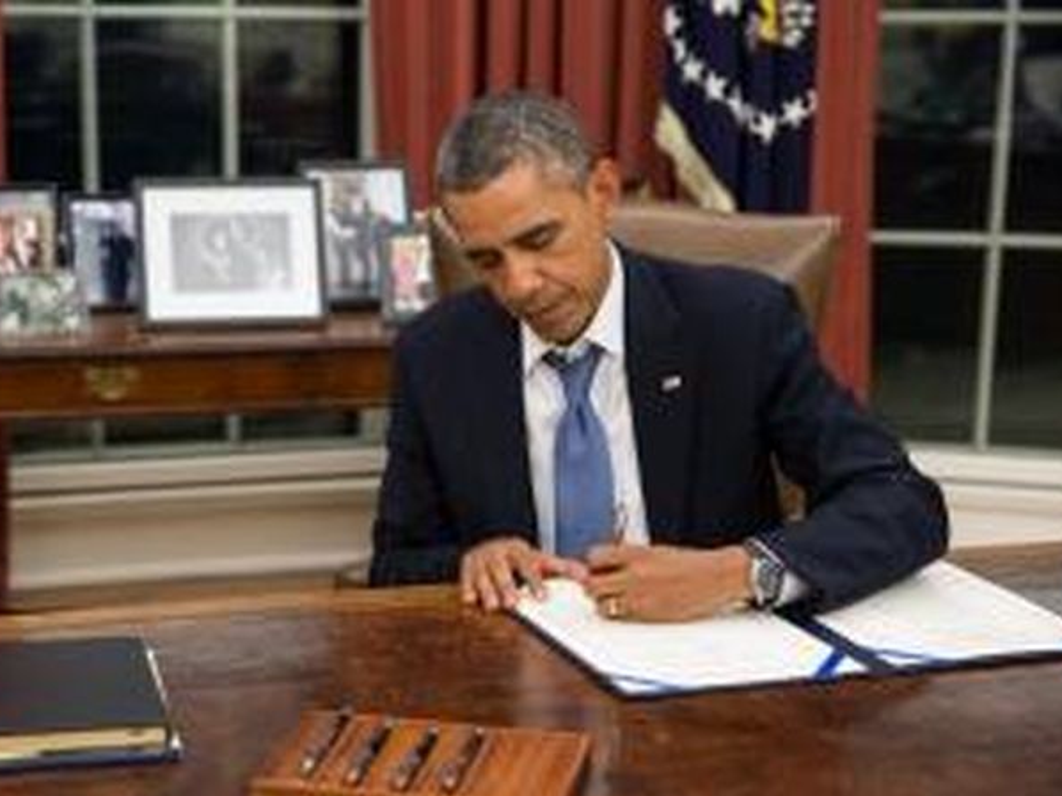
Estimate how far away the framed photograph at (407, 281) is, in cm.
354.3
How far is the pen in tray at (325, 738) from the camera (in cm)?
143.9
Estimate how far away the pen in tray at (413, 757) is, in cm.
140.5
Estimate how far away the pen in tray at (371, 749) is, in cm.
141.9
